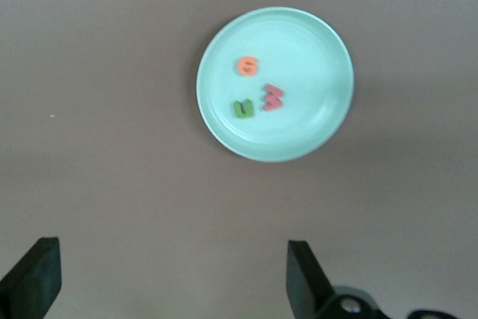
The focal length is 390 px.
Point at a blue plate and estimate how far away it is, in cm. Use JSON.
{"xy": [274, 86], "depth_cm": 50.7}
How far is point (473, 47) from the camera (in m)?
0.504
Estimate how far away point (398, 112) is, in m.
0.526
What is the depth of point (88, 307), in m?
0.599
